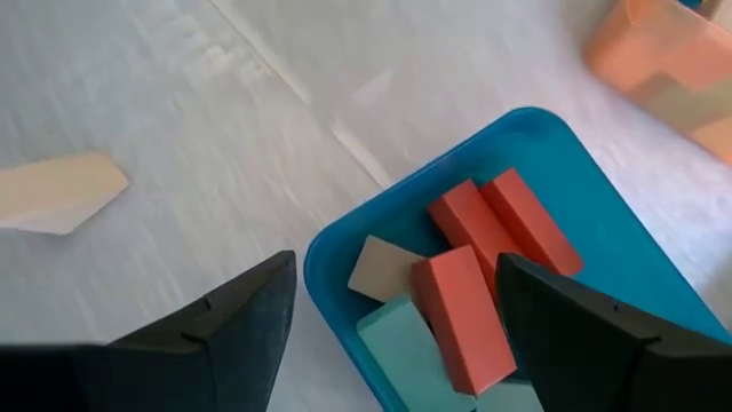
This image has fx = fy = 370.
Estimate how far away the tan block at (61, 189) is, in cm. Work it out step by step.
True size ≈ 3.9 cm
Opposite edges: (57, 158), (68, 232)
Size in the image = √((68 − 57)² + (232 − 158)²) = 75 px
Distance from the camera = focal length × true size / size in the image = 370 × 3.9 / 75 = 19.2 cm
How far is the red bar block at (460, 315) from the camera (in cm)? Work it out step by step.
True size ≈ 6.0 cm
Opposite edges: (438, 256), (488, 387)
Size in the image = √((488 − 438)² + (387 − 256)²) = 140 px
Distance from the camera = focal length × true size / size in the image = 370 × 6.0 / 140 = 15.9 cm
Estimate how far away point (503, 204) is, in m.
0.18
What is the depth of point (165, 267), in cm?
20.1
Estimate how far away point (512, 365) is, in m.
0.17
